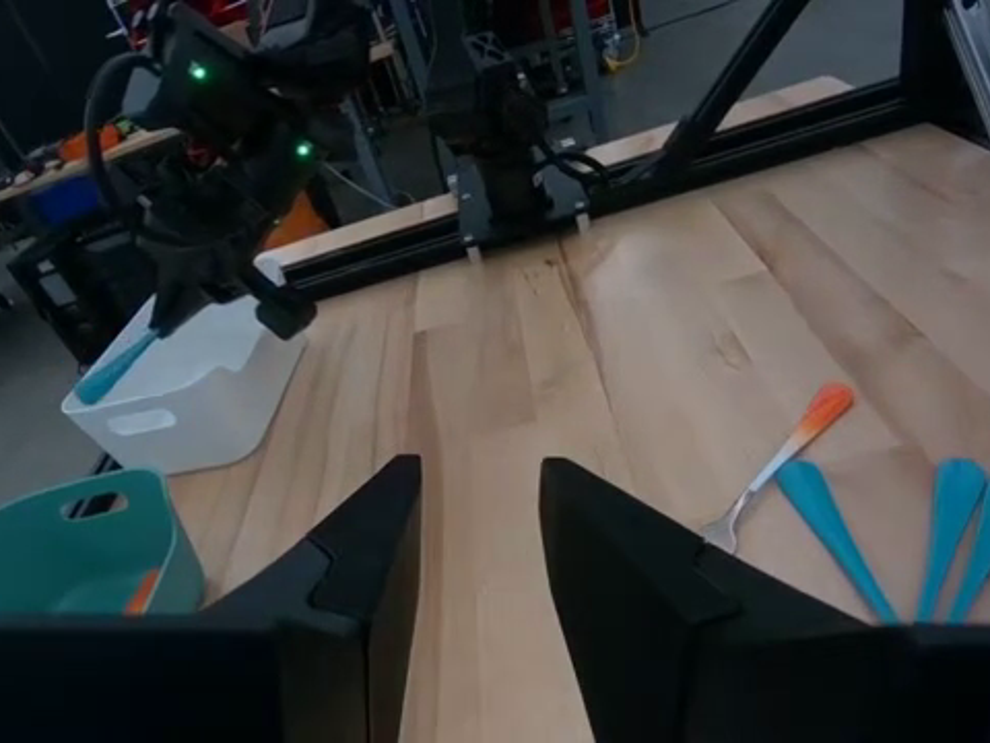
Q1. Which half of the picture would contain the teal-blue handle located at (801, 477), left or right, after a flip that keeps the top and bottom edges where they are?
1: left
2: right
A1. 1

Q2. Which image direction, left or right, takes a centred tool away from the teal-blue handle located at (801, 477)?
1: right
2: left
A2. 2

